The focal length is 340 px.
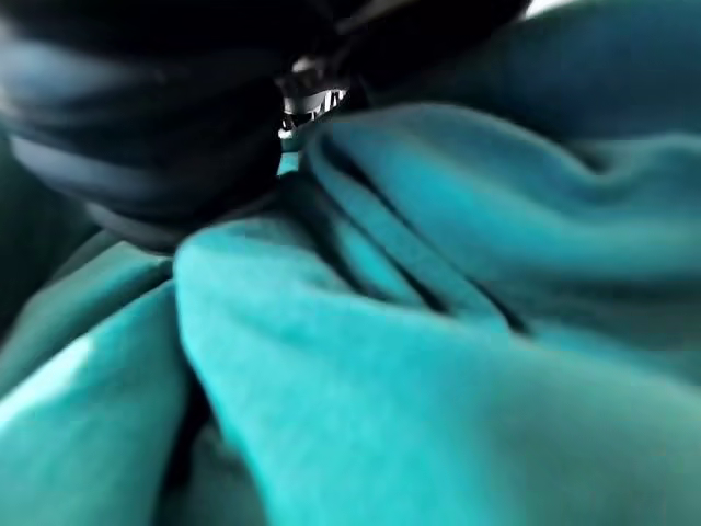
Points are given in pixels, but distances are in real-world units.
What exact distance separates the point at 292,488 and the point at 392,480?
1.2 centimetres

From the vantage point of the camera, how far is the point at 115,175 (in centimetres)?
6.2

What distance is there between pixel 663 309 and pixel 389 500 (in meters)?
0.048

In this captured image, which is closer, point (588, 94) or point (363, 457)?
point (363, 457)

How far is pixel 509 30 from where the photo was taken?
6.3 cm

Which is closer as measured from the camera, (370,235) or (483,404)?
(483,404)

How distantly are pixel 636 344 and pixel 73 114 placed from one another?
0.287ft

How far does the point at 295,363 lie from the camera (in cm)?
4.8

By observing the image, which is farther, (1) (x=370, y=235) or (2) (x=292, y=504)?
(1) (x=370, y=235)

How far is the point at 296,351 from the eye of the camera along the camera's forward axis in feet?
0.162

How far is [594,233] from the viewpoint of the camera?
0.178ft

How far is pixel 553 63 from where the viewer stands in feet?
0.201

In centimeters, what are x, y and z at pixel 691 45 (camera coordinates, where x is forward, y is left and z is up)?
(5.1, -5.5, 3.6)

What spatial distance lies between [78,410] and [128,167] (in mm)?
40

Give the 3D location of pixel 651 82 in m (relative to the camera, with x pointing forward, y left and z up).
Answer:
(0.056, -0.052, 0.032)

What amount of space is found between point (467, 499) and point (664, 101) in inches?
2.68

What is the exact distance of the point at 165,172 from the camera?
2.37 inches

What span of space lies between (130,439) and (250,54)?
5.5 centimetres

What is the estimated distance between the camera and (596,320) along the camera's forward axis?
0.175ft

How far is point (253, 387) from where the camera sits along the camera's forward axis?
47mm

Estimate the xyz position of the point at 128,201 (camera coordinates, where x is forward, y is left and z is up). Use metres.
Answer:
(0.066, 0.039, 0.015)
